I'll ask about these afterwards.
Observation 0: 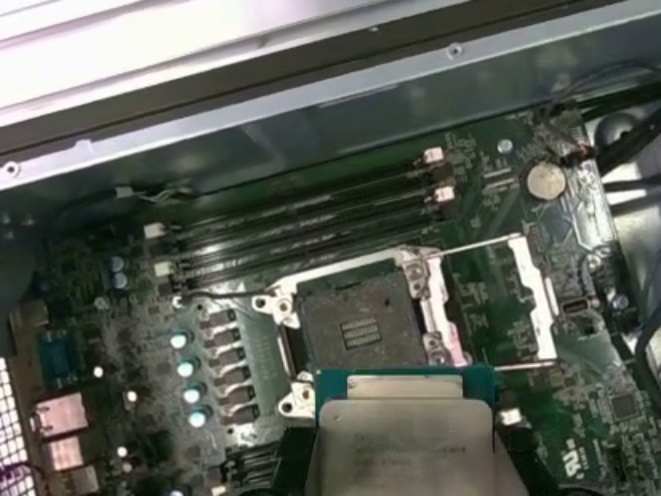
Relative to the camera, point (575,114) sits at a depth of 32.7 centimeters.
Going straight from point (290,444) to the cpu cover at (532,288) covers 21.2 centimeters.
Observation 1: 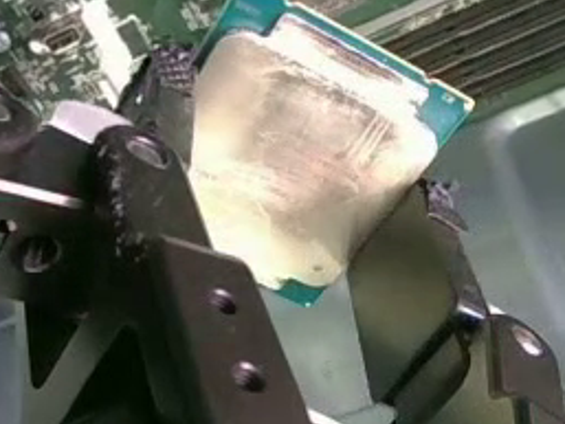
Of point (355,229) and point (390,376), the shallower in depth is point (390,376).
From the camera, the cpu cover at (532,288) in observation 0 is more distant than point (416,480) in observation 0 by 17.0 centimeters.
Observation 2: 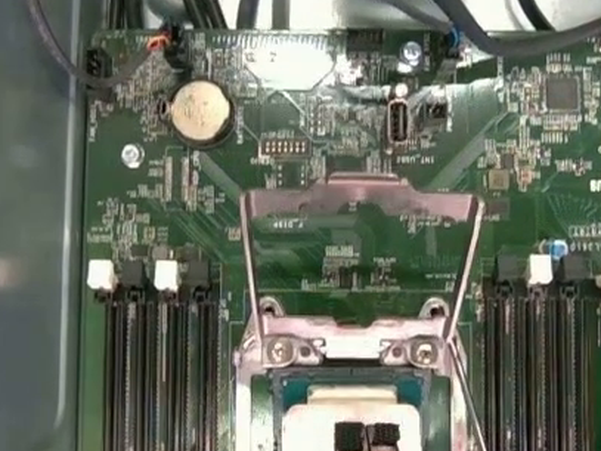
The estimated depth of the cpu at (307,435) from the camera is 18.3 centimeters.
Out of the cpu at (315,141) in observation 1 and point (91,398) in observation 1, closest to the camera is point (91,398) in observation 1.
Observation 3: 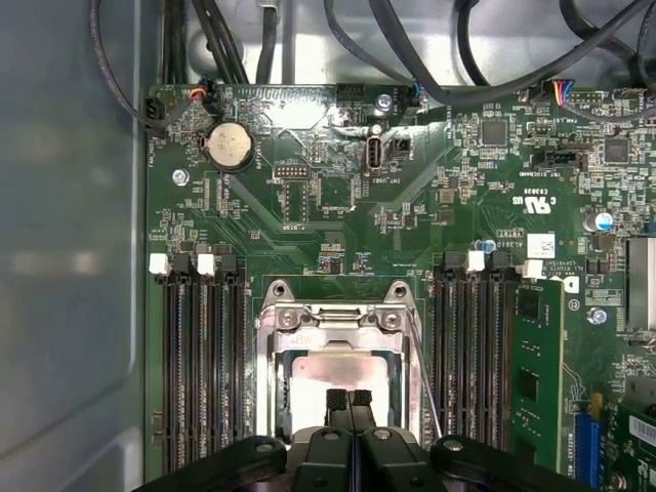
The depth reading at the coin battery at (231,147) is 18.3 centimeters.
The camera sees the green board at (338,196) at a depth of 18.9 centimeters.
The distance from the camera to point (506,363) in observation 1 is 11.4 centimeters.
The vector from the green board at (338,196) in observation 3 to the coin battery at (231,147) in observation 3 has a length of 5.3 centimeters.
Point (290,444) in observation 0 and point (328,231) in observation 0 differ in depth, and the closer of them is point (290,444) in observation 0.
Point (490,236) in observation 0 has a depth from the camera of 32.9 centimeters.
